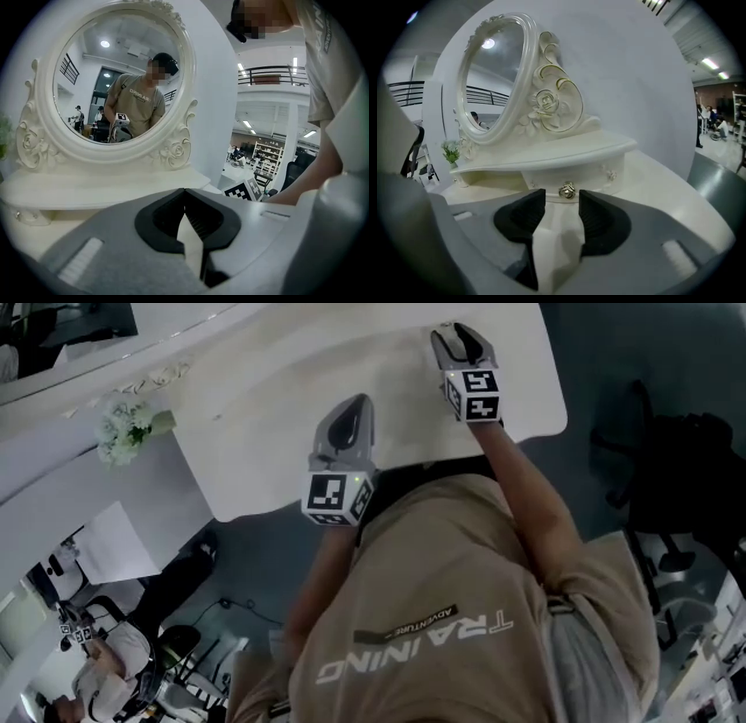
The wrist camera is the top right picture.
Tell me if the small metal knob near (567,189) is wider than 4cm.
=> no
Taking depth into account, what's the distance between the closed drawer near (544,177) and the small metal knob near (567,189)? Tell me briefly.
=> I'd say 4.0cm.
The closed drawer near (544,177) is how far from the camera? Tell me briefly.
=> Looks like 12.8cm.
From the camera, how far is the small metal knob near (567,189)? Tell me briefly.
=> Roughly 12.3cm.
